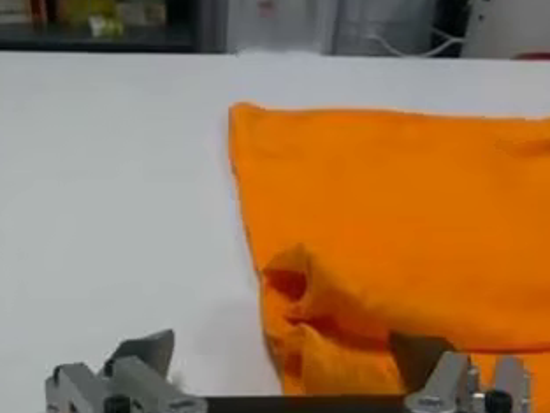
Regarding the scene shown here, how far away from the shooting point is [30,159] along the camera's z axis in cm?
37.1

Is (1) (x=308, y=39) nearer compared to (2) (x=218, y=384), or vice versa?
(2) (x=218, y=384)

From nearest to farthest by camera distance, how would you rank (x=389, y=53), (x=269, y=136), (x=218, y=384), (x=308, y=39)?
1. (x=218, y=384)
2. (x=269, y=136)
3. (x=308, y=39)
4. (x=389, y=53)

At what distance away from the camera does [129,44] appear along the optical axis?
154.6 centimetres

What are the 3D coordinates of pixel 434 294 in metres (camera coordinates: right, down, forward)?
(0.079, 0.044, 0.290)

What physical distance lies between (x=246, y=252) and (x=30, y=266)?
0.110 m

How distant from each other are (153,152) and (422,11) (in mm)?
1767

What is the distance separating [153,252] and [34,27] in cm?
152.0

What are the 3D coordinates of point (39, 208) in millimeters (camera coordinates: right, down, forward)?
(-134, 1, 326)

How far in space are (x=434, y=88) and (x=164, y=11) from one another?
4.387 feet

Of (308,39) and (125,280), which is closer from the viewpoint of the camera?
(125,280)

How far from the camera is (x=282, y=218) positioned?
0.335 m

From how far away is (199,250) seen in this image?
30.7 cm

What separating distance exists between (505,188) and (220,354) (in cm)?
23.6

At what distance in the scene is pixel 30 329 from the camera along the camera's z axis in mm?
251

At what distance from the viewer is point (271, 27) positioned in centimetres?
155.1

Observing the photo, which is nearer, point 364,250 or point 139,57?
point 364,250

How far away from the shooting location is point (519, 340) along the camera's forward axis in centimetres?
27.1

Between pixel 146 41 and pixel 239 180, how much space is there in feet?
4.370

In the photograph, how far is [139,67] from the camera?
1.688ft

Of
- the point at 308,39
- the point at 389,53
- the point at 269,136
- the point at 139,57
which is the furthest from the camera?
the point at 389,53

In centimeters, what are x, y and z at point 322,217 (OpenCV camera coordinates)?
(2.7, 0.6, 34.1)

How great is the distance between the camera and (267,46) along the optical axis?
62.05 inches
